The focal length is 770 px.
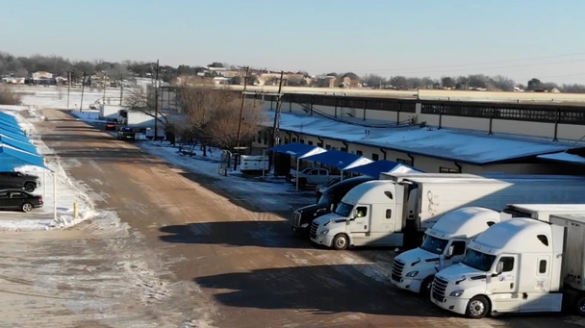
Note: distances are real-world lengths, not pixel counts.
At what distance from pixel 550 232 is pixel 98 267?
13663mm

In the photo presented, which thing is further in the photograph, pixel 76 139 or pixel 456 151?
pixel 76 139

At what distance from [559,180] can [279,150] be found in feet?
73.8

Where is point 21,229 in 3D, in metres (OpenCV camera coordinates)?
(-10.46, 2.56, 31.03)

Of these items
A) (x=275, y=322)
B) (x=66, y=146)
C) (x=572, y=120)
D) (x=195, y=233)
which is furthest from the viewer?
(x=66, y=146)

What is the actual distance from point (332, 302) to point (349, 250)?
7426mm

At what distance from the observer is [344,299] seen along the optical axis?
20.8 metres

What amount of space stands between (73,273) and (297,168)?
77.3 feet

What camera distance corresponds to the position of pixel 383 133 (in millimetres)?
50482

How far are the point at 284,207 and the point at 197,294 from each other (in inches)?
693

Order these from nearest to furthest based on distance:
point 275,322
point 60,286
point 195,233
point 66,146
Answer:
point 275,322 → point 60,286 → point 195,233 → point 66,146

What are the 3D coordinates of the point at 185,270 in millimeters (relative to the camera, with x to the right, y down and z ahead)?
(-3296, 3308, 24209)

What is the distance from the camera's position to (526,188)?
29.6 meters

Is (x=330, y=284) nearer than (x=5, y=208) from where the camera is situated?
Yes

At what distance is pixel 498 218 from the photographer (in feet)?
73.4

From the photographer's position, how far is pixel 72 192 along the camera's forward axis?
41718 mm

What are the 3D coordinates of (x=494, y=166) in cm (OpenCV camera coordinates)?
(927, 12, 3494)

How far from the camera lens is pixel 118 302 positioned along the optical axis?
2037 centimetres

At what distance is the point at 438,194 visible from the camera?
91.7 ft

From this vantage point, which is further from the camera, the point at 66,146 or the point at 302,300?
the point at 66,146

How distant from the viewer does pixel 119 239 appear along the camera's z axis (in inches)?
1154

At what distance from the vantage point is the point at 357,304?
66.5ft

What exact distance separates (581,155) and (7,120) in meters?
46.8
